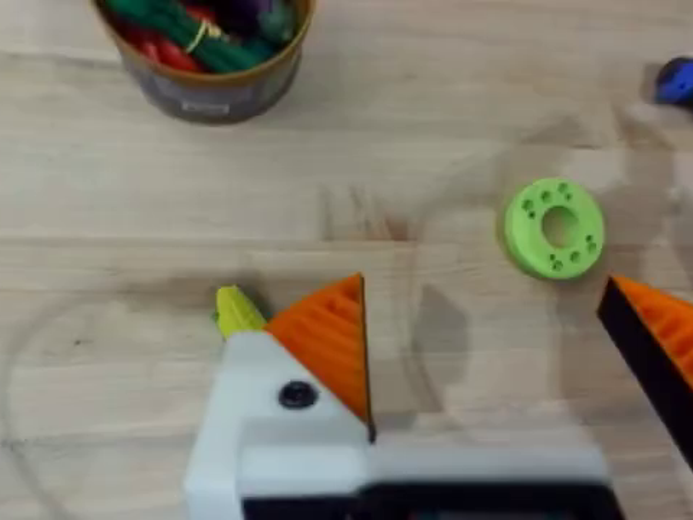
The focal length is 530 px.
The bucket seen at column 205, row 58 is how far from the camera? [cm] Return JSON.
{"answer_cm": 35.3}
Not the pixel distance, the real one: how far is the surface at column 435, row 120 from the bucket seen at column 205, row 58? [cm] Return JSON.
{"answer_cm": 19.8}
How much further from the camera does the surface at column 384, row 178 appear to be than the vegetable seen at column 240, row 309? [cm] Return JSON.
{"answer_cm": 6.0}
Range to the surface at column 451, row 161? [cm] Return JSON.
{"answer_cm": 45.2}
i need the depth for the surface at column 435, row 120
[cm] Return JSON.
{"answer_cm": 45.4}
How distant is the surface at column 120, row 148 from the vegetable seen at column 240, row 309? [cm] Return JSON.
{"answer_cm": 15.3}
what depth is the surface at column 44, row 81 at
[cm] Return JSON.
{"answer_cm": 39.8}
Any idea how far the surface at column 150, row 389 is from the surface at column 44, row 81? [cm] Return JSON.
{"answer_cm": 24.0}
